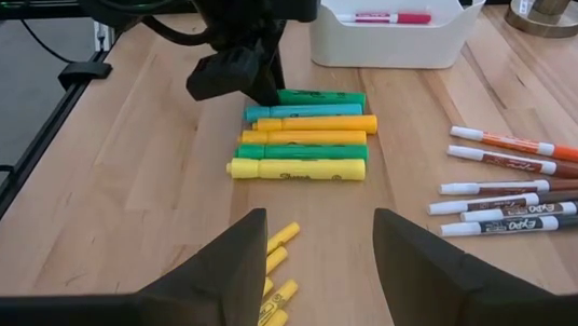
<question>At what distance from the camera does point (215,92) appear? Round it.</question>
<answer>About 28 cm</answer>
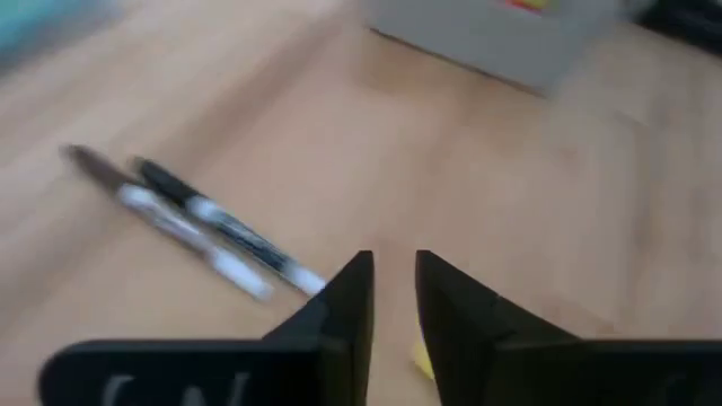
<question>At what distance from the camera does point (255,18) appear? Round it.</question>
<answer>About 30 cm</answer>
